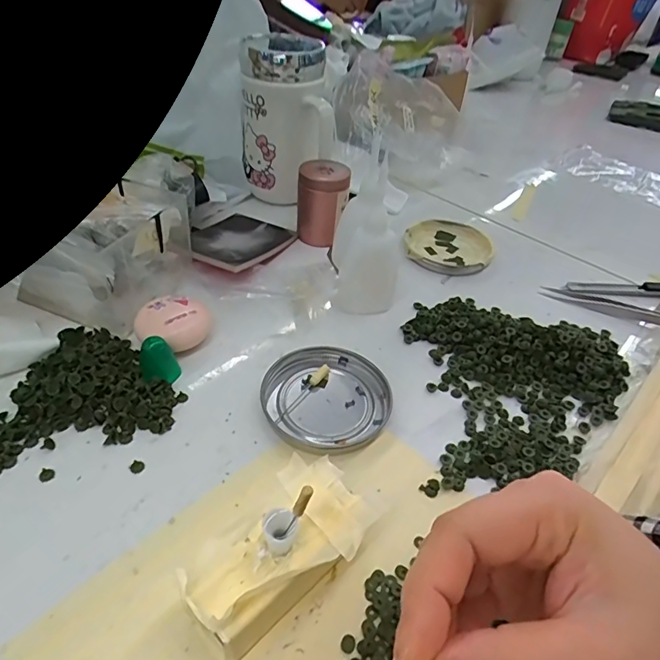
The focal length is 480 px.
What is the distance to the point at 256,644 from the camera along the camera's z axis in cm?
20.2

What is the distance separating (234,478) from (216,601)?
0.078m

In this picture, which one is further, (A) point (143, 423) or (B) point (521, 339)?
(B) point (521, 339)

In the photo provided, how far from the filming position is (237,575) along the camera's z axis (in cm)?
19.2

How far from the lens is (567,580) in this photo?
6.22 inches

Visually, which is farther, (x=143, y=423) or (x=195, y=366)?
(x=195, y=366)

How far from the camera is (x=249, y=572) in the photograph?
19.4 centimetres

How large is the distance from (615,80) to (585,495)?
1156 millimetres

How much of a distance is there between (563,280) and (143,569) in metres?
0.382

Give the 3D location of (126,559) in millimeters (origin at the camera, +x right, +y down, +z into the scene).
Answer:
(-95, 107, 224)

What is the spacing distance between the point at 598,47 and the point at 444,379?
1.209 meters

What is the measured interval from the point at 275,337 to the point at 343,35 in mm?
405

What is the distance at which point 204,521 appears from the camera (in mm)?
240

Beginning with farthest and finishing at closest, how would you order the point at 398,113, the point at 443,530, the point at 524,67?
1. the point at 524,67
2. the point at 398,113
3. the point at 443,530

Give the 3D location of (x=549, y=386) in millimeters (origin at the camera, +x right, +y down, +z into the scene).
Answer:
(148, 38, 322)

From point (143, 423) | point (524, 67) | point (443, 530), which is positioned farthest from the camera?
point (524, 67)

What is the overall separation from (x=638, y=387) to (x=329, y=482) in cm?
23.1

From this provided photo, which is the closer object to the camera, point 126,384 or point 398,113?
point 126,384

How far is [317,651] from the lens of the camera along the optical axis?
0.663 feet

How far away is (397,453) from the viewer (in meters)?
0.278

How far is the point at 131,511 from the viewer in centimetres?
24.1

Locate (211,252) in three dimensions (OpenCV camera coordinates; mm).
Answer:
(-93, -61, 376)

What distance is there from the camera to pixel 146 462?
262 mm
